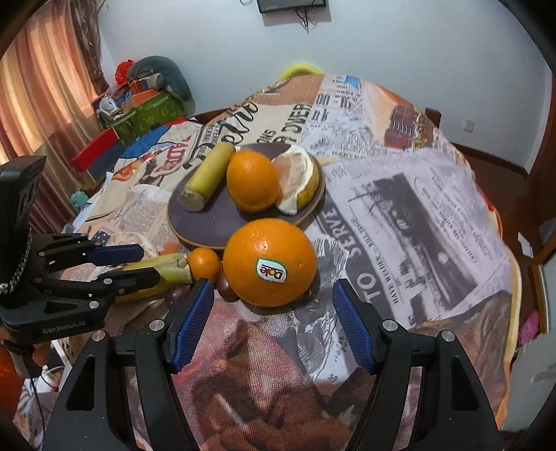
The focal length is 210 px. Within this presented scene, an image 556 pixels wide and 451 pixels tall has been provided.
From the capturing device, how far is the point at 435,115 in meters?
0.554

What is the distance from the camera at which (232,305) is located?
0.167m

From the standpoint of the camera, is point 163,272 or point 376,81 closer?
point 163,272

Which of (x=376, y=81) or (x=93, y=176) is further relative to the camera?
(x=376, y=81)

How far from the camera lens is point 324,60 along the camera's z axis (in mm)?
994

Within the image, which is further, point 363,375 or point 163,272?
point 163,272

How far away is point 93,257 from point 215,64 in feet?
5.207

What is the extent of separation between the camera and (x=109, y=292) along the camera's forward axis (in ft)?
0.372

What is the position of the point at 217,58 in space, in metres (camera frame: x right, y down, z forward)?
(-0.383, -1.199, 1.114)

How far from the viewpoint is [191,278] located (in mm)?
178

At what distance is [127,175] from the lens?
39.3 cm

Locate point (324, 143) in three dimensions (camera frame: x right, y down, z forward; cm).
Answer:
(8.7, -14.4, 32.9)

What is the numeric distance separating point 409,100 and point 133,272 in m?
1.596

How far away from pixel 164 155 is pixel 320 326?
1.311ft

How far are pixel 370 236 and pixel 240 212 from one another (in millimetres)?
140

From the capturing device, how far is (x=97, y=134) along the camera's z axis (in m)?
1.203

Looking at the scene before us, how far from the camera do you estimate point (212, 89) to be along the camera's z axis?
1.327m

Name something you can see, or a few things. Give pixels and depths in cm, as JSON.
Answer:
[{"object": "newsprint tablecloth", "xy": [417, 215], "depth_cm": 20.1}, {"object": "Dole-stickered orange", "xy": [269, 263], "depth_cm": 12.7}]
